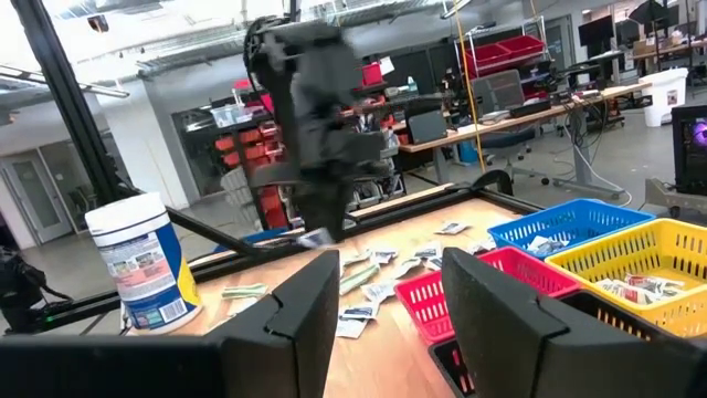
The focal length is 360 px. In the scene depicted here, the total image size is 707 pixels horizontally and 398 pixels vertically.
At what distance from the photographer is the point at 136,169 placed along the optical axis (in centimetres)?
500.5

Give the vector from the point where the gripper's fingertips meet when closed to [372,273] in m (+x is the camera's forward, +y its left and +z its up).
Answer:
(0.460, -0.018, -0.096)

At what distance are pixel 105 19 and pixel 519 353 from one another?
183.66 inches

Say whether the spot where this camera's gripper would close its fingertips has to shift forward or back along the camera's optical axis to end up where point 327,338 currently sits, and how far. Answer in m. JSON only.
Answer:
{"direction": "back", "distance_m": 0.026}

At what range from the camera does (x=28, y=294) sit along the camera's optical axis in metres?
0.692

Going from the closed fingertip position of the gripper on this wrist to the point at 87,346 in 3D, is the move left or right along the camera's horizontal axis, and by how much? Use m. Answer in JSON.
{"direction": "left", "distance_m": 0.037}

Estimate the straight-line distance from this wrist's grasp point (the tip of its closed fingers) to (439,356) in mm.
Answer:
219

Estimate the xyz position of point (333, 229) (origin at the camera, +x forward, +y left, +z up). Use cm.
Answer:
(43.3, 2.6, -3.4)

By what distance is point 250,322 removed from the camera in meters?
0.061

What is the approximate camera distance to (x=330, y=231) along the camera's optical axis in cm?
43.4

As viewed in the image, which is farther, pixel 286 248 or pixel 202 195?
pixel 202 195

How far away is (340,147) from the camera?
39.6 cm

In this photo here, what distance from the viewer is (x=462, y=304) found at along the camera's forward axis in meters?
0.090

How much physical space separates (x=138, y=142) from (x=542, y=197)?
200.17 inches

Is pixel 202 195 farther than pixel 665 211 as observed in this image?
Yes

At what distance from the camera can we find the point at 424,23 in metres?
5.009

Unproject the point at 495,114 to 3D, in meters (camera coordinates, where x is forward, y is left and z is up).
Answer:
(2.606, -1.030, 0.636)

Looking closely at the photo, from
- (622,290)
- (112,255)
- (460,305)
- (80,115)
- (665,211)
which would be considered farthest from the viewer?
(665,211)

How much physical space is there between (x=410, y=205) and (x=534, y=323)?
784 millimetres

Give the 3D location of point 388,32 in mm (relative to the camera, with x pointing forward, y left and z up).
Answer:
(4967, -468, 2355)

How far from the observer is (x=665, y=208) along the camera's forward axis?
7.160ft

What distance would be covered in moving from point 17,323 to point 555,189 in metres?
3.389

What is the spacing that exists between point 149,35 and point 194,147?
1.525 meters

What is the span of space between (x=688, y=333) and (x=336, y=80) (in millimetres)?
377

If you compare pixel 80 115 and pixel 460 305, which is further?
pixel 80 115

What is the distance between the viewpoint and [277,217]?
2.763 metres

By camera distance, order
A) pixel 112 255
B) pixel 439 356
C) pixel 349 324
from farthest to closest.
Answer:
pixel 112 255
pixel 349 324
pixel 439 356
